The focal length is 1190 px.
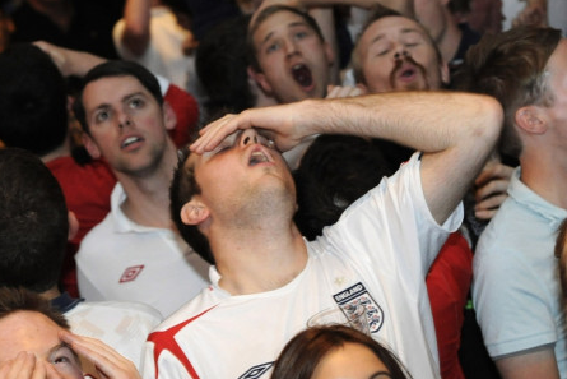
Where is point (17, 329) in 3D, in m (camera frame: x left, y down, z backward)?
(0.63, 0.33, -2.78)

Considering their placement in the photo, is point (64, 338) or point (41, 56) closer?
point (64, 338)

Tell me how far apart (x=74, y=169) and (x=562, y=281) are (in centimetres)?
229

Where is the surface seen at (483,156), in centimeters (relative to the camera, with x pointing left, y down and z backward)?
(-50, -8, -299)

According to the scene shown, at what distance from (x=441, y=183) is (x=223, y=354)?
69cm

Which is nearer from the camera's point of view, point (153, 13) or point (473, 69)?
point (473, 69)

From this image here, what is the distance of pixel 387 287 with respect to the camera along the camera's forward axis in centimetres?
292

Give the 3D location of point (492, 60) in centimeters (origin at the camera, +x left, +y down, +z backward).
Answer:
(-63, -39, -363)

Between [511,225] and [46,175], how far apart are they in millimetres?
1324

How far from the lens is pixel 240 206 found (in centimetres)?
304

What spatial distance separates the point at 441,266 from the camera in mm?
3263

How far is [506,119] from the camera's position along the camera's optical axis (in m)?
3.52

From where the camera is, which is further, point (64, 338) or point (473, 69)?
point (473, 69)

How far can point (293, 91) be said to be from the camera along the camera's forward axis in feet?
14.6

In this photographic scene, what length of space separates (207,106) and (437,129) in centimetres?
220

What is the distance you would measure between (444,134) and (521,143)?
59cm

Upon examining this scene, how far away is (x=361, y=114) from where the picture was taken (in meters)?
3.12

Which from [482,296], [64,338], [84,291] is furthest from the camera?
[84,291]

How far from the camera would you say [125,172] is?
4075 millimetres

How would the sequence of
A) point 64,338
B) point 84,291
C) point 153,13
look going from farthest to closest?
point 153,13 → point 84,291 → point 64,338

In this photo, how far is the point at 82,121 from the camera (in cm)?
426

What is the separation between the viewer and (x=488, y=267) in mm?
3224

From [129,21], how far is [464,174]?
2.80 metres
